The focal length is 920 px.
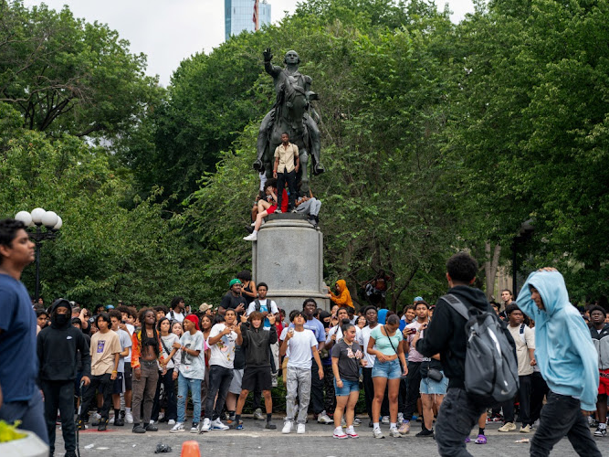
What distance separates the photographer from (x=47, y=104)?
41.9 metres

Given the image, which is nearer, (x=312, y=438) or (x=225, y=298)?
(x=312, y=438)

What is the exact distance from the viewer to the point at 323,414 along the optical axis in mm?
15529

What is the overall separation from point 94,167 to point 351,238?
12.5m

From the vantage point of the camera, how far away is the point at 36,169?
30.2 meters

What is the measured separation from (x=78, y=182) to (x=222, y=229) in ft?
19.1

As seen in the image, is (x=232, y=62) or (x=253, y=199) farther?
(x=232, y=62)

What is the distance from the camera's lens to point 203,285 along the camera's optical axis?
34.8 m

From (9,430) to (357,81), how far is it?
3134cm

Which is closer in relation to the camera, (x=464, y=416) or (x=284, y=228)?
(x=464, y=416)

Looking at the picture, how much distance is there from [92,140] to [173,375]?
108 ft

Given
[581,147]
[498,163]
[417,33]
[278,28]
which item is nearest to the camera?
[581,147]

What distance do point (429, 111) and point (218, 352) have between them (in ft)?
72.8

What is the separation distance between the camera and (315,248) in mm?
19864

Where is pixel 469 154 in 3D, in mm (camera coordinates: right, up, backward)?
(5834, 2627, -32519)

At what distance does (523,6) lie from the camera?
33704mm

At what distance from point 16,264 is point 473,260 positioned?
3.46 metres

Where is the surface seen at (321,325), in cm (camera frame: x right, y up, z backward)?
(30, -169, -1598)

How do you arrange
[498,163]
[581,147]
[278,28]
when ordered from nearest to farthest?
[581,147] < [498,163] < [278,28]

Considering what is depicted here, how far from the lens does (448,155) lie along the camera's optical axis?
3364 centimetres

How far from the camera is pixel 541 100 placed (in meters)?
27.5

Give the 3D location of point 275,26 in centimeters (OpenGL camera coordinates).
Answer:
(-149, 1027, -4686)

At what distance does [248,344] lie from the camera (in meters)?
15.0
